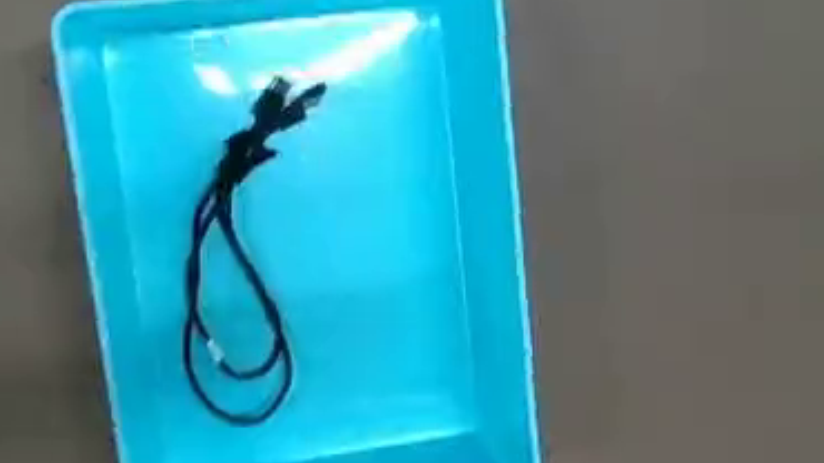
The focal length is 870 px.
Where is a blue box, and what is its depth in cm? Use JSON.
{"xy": [377, 230], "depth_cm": 58.4}
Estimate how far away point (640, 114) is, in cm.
59.5
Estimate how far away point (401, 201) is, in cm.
58.3
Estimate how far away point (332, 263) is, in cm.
58.3
